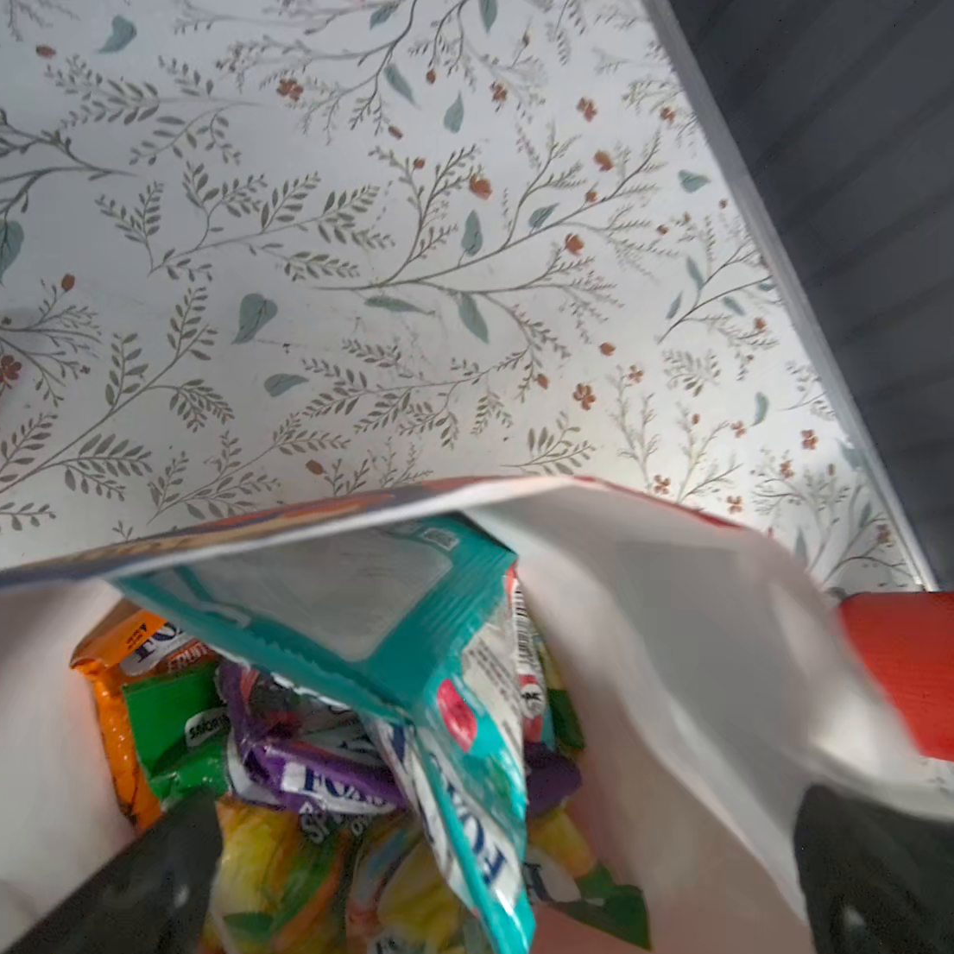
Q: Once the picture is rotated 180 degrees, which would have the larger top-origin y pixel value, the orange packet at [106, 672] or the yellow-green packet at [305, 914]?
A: the orange packet
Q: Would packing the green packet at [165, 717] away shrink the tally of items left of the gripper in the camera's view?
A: yes
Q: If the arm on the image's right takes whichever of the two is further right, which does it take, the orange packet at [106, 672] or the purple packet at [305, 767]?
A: the purple packet
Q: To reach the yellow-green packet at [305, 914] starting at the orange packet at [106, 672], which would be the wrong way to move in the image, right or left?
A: left
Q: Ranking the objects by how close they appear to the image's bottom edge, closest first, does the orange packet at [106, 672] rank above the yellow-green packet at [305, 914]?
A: no
